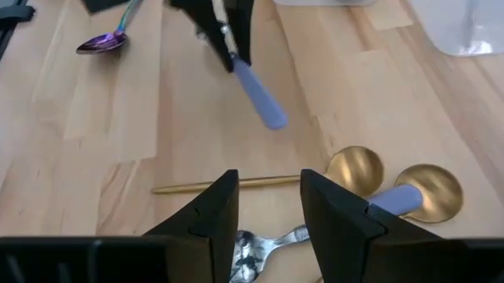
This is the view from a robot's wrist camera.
With depth held fixed, what translation aligns the gripper with the lavender handle at pixel (399, 201)? Reply in plain English.
You'd go 97 mm right and 58 mm down.
Estimate the left/right move needed to align the gripper with the gold spoon at pixel (355, 165). Reply in plain English.
Looks like 71 mm right.
Ignoring left-right and up-down, how far ahead of the fingers along the gripper's axis is the pale blue handle at pixel (269, 109)? Reply in plain English.
The pale blue handle at pixel (269, 109): 101 mm.
how far do I still have to push forward to be even with the lavender handle at pixel (399, 201)
Reply in plain English.
68 mm ahead.
Project the fingertip-to-gold spoon at pixel (355, 165) vector onto the approach axis: how long is it? Reply in plain English.
That'd be 87 mm.
